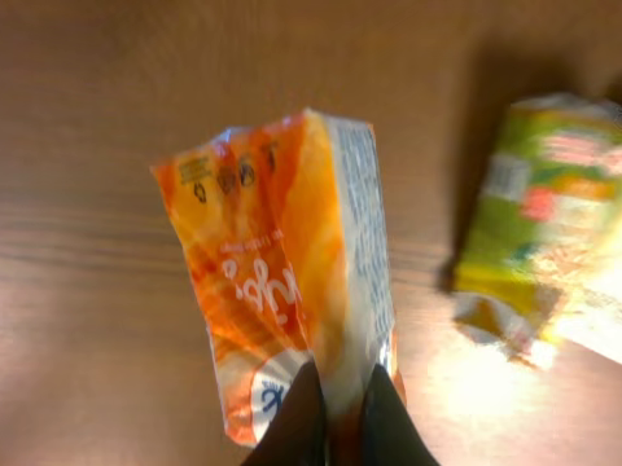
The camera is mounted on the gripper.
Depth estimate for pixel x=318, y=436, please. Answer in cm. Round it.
7 centimetres
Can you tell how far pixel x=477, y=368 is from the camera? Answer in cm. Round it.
28 centimetres
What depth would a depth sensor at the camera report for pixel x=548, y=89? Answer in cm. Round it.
21 centimetres
